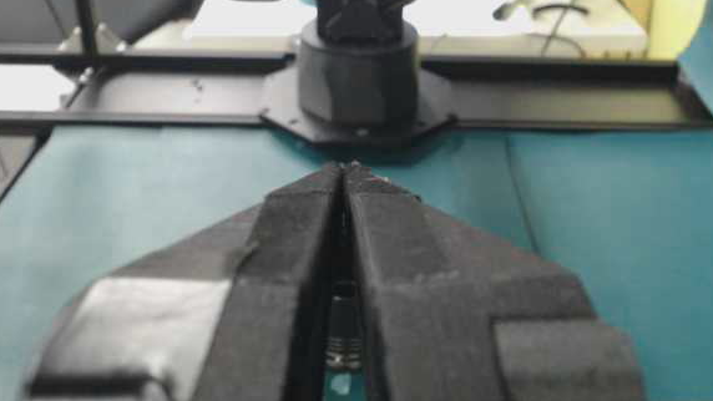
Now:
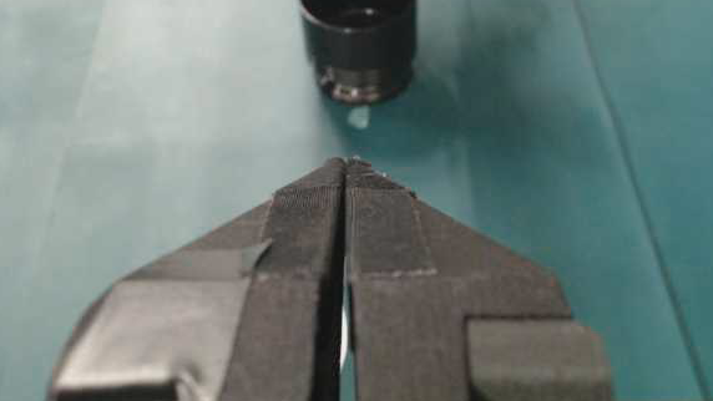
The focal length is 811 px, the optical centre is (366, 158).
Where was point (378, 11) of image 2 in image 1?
hidden
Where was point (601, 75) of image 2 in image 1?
hidden
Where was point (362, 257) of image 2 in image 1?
on the gripper
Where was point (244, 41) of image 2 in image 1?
hidden
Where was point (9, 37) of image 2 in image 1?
[17, 283]
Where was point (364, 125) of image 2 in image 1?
[350, 385]
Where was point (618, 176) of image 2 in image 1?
out of view
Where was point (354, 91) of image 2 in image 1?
[342, 351]
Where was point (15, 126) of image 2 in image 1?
[11, 367]
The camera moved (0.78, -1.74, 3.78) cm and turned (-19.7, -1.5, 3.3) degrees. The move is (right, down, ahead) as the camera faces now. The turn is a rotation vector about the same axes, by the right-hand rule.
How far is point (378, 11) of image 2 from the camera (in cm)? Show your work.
In image 1: hidden, so can't triangulate
Depth by eye ≈ 53.4 cm
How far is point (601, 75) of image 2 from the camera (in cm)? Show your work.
In image 1: hidden, so can't triangulate
Depth by eye ≈ 51.3 cm
